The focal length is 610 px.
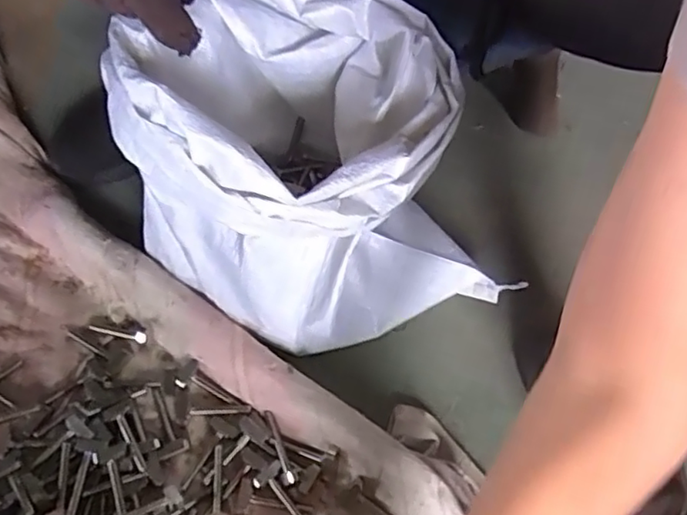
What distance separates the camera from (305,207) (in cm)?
39.1

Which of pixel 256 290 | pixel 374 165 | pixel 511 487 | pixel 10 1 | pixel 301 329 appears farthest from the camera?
pixel 10 1

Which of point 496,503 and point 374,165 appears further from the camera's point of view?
point 374,165

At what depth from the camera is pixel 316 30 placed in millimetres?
510

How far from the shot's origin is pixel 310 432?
0.49 m

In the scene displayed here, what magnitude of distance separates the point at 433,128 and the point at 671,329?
25.0 centimetres

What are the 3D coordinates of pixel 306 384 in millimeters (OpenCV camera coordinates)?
(-30, 104, 497)

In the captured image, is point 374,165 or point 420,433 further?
point 420,433

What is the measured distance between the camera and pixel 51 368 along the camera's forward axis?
528 millimetres

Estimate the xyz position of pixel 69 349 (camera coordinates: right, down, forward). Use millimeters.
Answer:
(-243, 82, 539)

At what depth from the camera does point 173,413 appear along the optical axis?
0.51 metres

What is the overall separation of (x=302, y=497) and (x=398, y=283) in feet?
0.64

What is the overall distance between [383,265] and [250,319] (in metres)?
0.12

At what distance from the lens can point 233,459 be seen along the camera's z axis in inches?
19.37

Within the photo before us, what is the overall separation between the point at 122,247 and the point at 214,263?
134 millimetres

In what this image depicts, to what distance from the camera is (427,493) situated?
470mm

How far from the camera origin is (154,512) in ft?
1.52

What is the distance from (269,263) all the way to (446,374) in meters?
0.20

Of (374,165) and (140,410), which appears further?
(140,410)

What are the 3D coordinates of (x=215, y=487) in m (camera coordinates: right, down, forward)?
(-0.100, 0.180, 0.475)

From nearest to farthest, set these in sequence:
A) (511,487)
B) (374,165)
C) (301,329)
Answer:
(511,487)
(374,165)
(301,329)

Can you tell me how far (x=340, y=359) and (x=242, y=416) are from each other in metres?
0.10

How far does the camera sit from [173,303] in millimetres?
529
